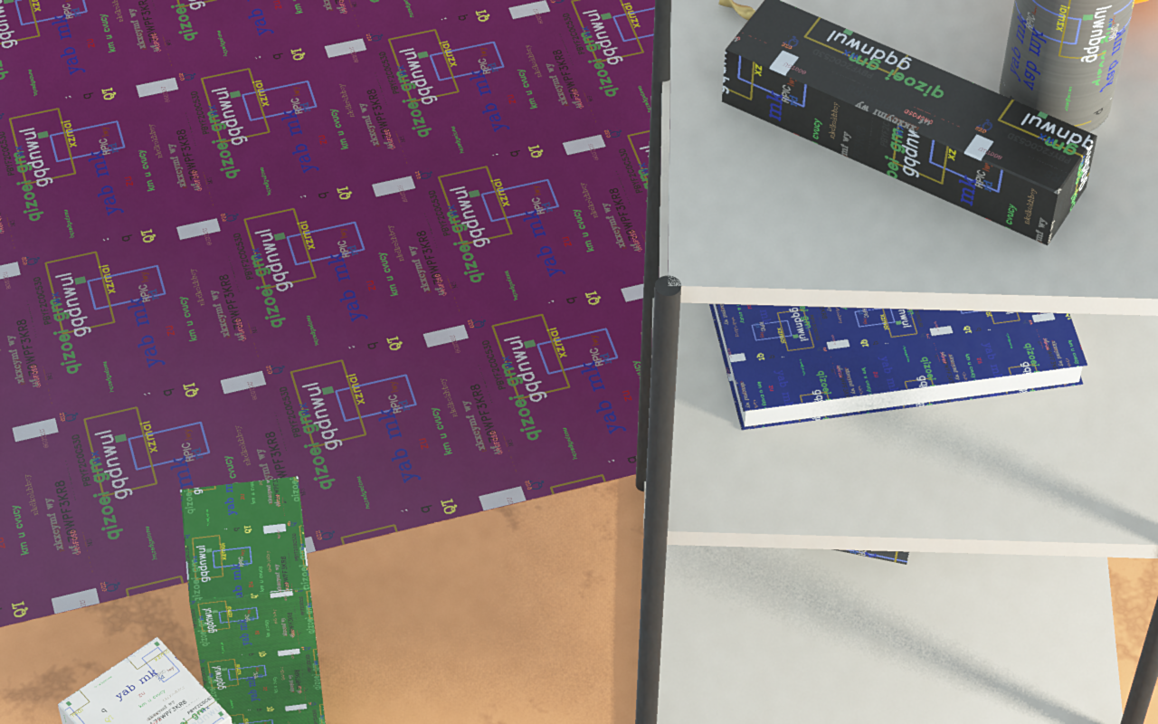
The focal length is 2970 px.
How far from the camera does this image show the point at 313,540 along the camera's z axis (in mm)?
2781

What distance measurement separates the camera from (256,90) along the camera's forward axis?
3.134 m

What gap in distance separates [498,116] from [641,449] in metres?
1.208

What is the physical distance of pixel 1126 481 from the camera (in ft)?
4.949

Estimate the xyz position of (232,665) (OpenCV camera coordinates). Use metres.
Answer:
(-0.206, 0.180, 1.761)

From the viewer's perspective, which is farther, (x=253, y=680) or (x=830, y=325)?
(x=253, y=680)

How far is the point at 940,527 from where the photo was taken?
4.889 feet

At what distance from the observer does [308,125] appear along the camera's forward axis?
310.4cm

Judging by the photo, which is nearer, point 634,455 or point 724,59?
point 724,59

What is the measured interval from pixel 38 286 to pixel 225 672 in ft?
4.174

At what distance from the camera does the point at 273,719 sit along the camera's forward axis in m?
1.816

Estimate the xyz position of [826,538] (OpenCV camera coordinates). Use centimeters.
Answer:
(12.4, 8.9, 148.9)

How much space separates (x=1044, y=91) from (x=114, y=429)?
5.398 ft

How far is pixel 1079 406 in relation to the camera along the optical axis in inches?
60.53

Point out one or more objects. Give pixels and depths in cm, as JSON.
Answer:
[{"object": "box", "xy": [908, 119], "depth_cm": 134.8}]

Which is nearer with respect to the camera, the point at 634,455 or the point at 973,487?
the point at 973,487

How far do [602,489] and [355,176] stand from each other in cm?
113.0

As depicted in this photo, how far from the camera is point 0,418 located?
9.402 feet
